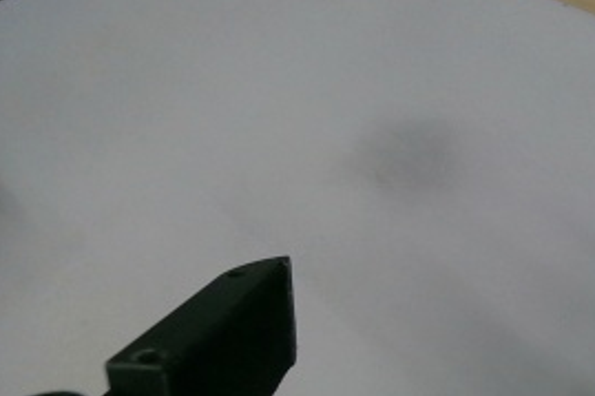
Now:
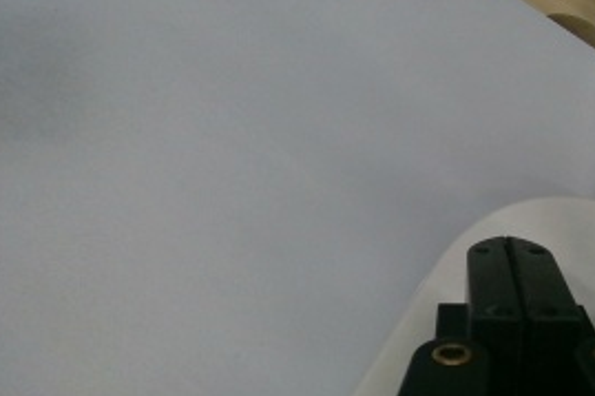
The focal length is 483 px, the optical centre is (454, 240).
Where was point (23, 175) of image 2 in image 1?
[423, 207]
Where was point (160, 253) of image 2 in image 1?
[504, 251]
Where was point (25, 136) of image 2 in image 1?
[421, 185]
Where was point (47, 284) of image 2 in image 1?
[442, 268]
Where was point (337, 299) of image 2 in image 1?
out of view
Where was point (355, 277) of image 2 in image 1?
out of view
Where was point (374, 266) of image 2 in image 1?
out of view
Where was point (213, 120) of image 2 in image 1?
[526, 170]
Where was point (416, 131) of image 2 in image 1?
out of view
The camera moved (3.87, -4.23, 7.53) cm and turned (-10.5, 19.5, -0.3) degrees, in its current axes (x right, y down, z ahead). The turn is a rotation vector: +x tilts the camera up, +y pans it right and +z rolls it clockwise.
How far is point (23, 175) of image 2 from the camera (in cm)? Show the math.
In image 1: (423, 207)
Lens distortion: small
Corrected for the turn = (423, 207) rotated by (10.5, -19.5, 0.3) degrees = (243, 107)
Disparity in x = 243 - 23 = 220 px
Pixels from centre = 243 - 454 = -211 px
Depth = (focal length * move right - pixels from centre * move ahead) / disparity = (483 * 3.87 - (-211) * 7.53) / 220 = (1869.21 - (-1588.83)) / 220 = 3458.04 / 220 = 15.7 cm
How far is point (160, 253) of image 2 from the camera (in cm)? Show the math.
In image 1: (504, 251)
Lens distortion: small
Corrected for the turn = (504, 251) rotated by (10.5, -19.5, 0.3) degrees = (337, 160)
Disparity in x = 337 - 160 = 177 px
Pixels from centre = 337 - 454 = -117 px
Depth = (focal length * move right - pixels from centre * move ahead) / disparity = (483 * 3.87 - (-117) * 7.53) / 177 = (1869.21 - (-881.01)) / 177 = 2750.22 / 177 = 15.5 cm
